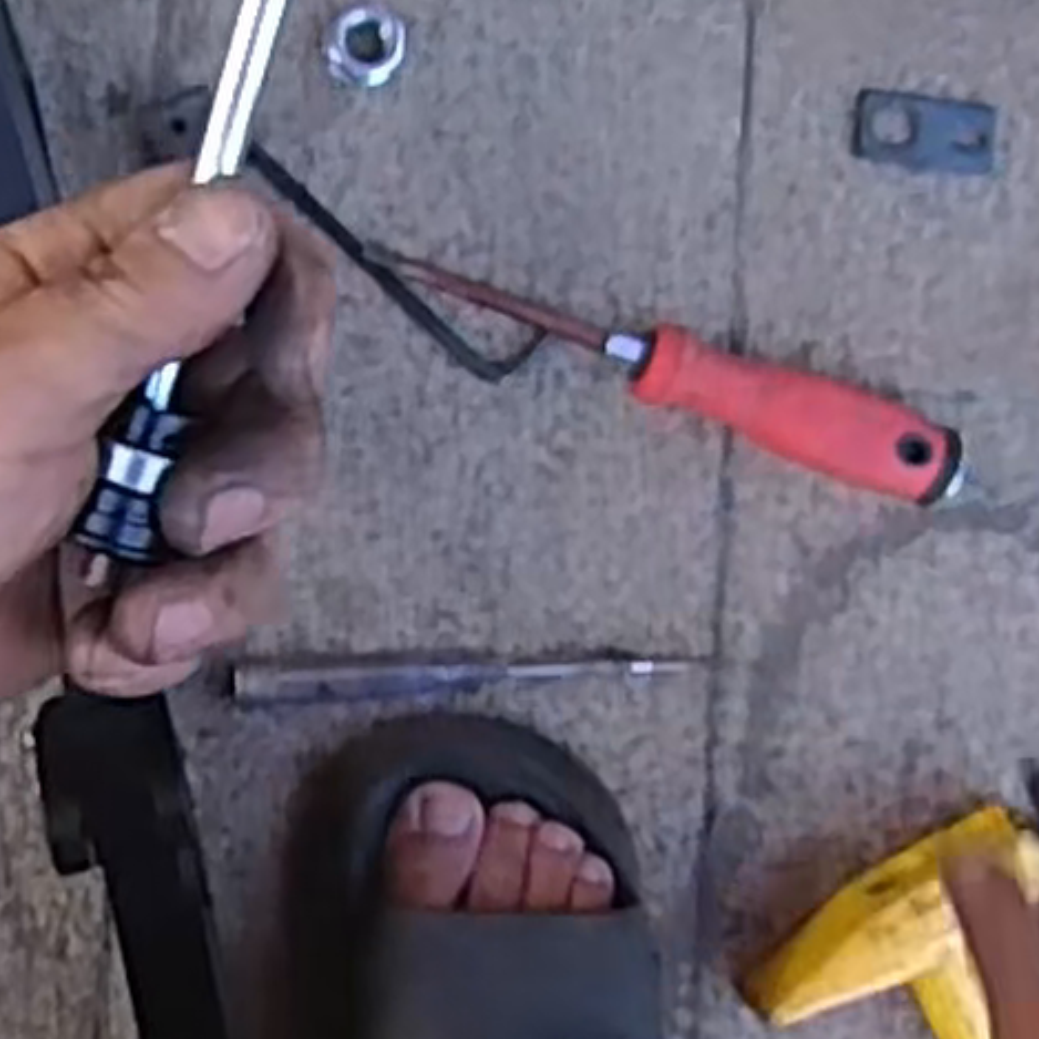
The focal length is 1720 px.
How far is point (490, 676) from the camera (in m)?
0.575
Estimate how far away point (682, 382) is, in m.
0.564
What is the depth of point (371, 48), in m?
0.564
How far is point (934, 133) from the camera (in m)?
0.602
